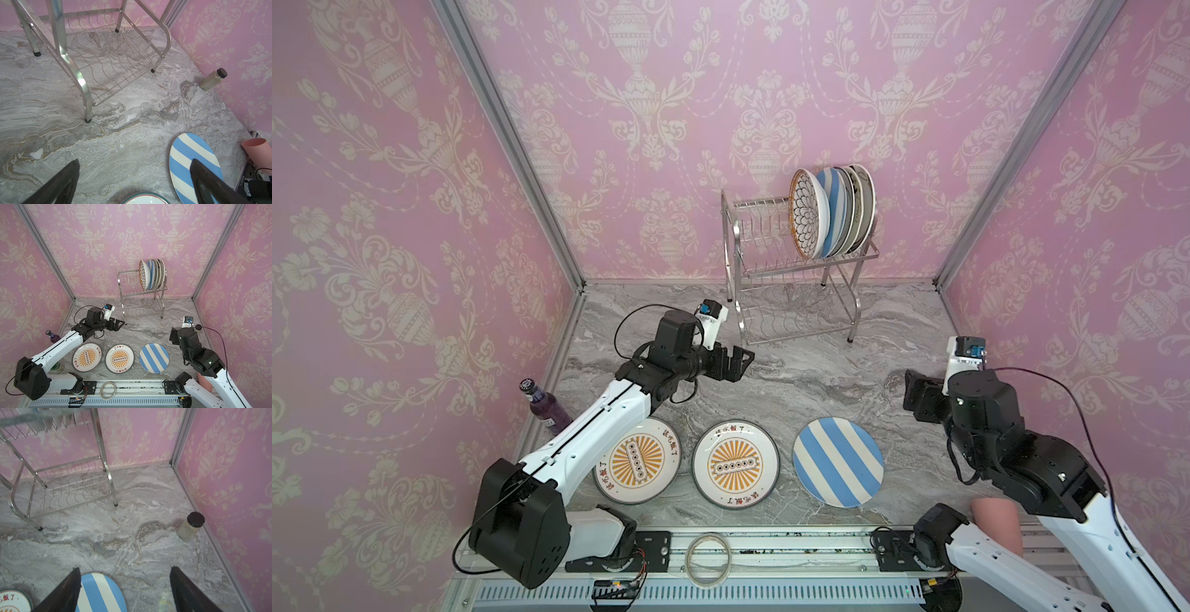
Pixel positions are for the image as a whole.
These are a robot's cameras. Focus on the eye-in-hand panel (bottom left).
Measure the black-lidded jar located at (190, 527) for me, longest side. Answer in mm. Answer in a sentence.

The longest side of the black-lidded jar located at (190, 527) is approximately 106 mm.

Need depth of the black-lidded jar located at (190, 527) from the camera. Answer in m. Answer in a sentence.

The z-distance from the camera to the black-lidded jar located at (190, 527) is 0.332 m.

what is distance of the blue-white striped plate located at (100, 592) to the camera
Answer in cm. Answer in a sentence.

In camera coordinates, the blue-white striped plate located at (100, 592) has a depth of 33.0 cm.

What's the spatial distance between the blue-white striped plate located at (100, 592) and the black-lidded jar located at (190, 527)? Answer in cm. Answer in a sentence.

The distance from the blue-white striped plate located at (100, 592) to the black-lidded jar located at (190, 527) is 31.3 cm.

